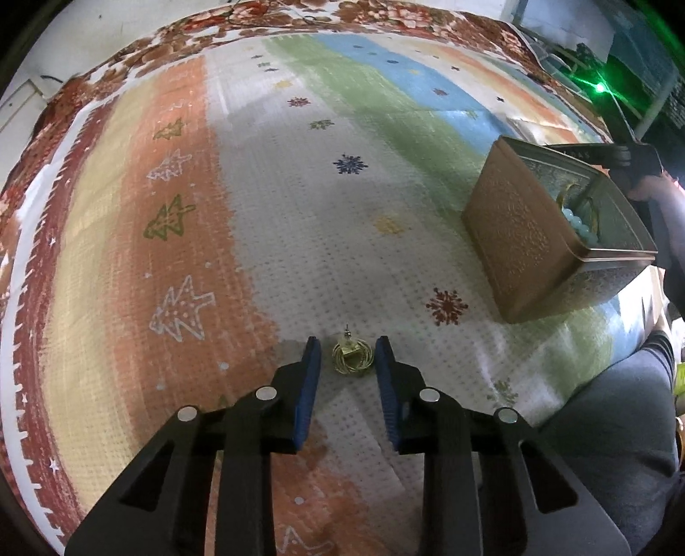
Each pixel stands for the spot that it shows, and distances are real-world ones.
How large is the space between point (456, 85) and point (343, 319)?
39.6cm

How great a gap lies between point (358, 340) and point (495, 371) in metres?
0.074

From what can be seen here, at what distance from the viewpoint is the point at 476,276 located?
14.6 centimetres

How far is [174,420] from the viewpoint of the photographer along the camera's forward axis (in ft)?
0.195

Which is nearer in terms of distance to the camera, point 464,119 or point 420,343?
point 420,343

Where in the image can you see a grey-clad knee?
[617,419]

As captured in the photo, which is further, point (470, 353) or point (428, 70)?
point (428, 70)

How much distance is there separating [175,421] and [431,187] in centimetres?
20.0

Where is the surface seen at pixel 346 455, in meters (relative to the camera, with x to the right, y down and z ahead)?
(0.000, 0.075, 0.096)

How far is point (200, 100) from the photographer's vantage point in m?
0.218

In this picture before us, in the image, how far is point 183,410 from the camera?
6.4 centimetres

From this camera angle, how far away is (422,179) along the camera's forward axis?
18.0cm

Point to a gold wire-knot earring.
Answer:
(351, 358)

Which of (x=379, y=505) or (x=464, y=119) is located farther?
(x=464, y=119)

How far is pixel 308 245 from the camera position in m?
0.144

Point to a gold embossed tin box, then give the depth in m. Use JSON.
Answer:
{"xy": [531, 239], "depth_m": 0.108}

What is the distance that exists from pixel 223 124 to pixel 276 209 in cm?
13.2

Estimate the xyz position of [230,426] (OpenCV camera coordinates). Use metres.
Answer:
(-0.033, 0.040, 0.061)

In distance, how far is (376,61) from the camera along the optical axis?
0.299 meters

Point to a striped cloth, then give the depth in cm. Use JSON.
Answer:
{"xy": [299, 213], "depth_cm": 15.4}

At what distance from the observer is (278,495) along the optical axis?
0.084 metres
